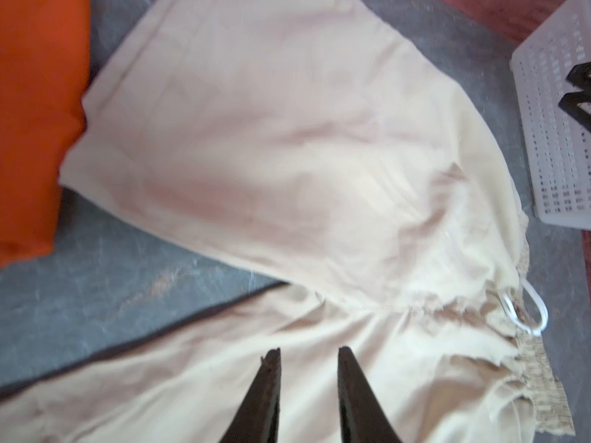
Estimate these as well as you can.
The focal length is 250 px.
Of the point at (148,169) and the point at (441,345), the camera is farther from the point at (441,345).
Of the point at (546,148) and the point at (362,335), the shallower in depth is the point at (362,335).
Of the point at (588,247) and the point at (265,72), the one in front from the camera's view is the point at (265,72).
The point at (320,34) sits 254 millimeters from the camera.
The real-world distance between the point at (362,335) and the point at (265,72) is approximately 244 millimeters.
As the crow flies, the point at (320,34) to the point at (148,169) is 208 millimeters.
